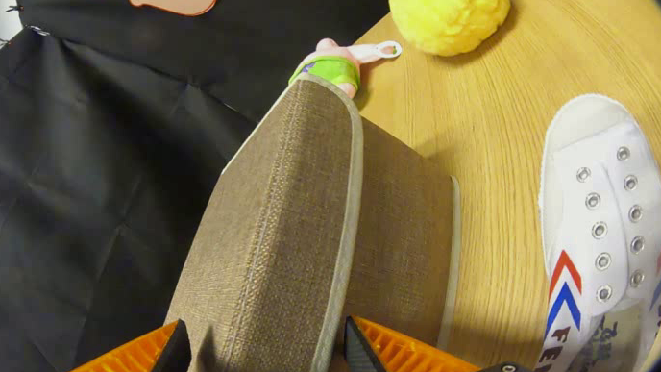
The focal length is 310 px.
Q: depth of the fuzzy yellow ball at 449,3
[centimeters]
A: About 24.8 centimeters.
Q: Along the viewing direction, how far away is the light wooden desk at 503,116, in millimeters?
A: About 256 millimeters.
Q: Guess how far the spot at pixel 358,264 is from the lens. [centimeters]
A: About 16.8 centimeters.
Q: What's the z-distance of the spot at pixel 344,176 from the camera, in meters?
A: About 0.165 meters.
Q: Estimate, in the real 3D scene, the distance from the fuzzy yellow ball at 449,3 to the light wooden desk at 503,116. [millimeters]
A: About 137 millimeters.
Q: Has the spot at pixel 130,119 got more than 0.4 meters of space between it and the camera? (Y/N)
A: Y.
